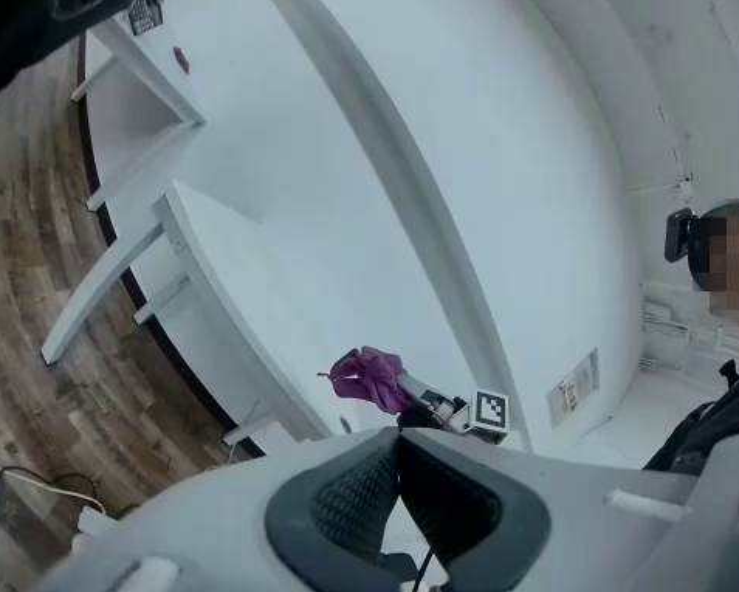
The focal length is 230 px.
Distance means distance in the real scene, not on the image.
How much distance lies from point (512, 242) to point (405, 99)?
0.783 metres

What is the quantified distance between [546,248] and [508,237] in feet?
0.849

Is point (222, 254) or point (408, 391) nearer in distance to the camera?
point (408, 391)

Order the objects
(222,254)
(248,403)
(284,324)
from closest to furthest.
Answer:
1. (222,254)
2. (284,324)
3. (248,403)

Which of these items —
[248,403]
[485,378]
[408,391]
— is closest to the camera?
[408,391]

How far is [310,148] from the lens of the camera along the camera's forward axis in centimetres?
93.0

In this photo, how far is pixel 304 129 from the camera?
0.914 m

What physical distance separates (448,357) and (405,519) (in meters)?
1.229

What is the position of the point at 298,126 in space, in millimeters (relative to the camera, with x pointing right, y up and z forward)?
(-326, 743, 909)

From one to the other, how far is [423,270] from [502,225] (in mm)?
420

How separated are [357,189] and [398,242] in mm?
293

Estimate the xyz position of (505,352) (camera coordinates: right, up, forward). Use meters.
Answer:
(0.665, -0.274, 1.010)

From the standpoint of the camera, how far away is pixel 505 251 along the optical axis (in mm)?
958

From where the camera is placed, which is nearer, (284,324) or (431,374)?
(284,324)

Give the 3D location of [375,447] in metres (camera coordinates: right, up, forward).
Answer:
(0.001, -0.061, 0.084)

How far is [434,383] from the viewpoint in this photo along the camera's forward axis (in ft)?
3.737

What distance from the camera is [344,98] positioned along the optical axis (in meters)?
0.917

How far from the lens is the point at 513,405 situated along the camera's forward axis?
3.749 feet

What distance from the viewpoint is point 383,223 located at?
101.0 cm

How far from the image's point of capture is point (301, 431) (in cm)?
49.9

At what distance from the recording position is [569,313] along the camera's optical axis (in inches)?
41.52

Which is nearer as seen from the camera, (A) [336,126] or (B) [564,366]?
(A) [336,126]

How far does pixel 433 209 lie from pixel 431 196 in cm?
6.7
